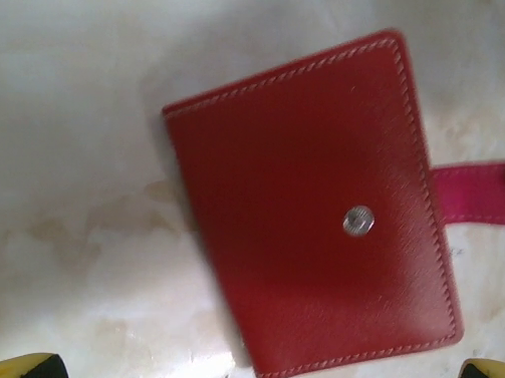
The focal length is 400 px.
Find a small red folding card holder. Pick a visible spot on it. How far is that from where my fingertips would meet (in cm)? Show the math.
Where the fingertips would meet: at (260, 375), depth ≈ 9.4 cm
Small red folding card holder: at (311, 182), depth ≈ 12.4 cm
Forward = object depth - fingertip depth = 12.4 - 9.4 = 3.0 cm
Right of the fingertips ≈ 1.6 cm
Down from the fingertips ≈ -5.0 cm
Total distance = √(forward² + right² + down²) = √(3.0² + 1.6² + (-5.0)²) = 6.0 cm
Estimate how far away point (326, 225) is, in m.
0.128
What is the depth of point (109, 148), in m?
0.124
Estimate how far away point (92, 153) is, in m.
0.122
